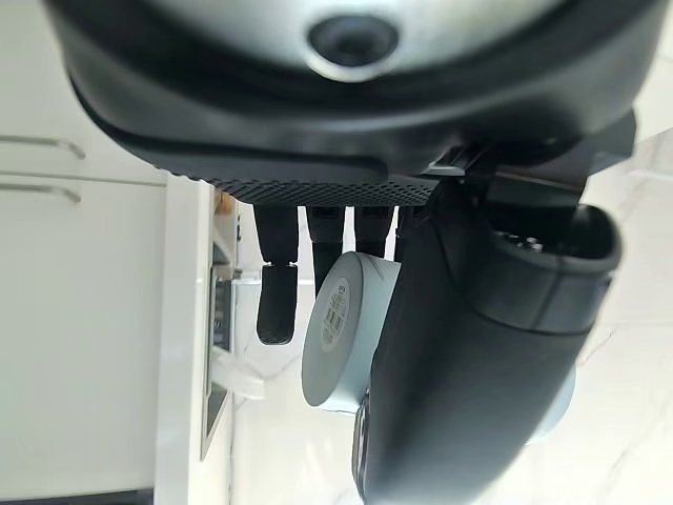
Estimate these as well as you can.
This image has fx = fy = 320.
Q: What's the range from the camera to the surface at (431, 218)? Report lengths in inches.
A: Estimated at 2.4 in.
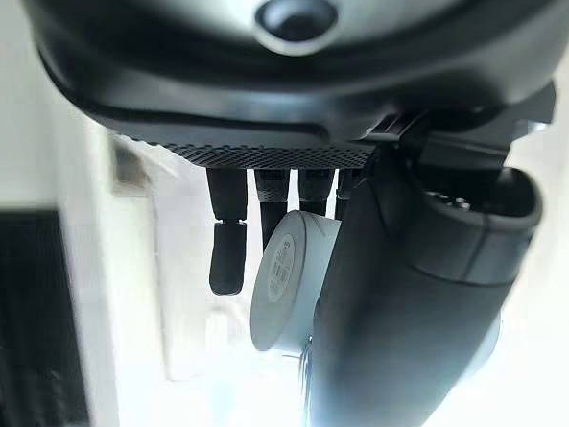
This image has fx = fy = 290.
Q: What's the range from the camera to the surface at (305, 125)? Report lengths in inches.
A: Estimated at 2.2 in.
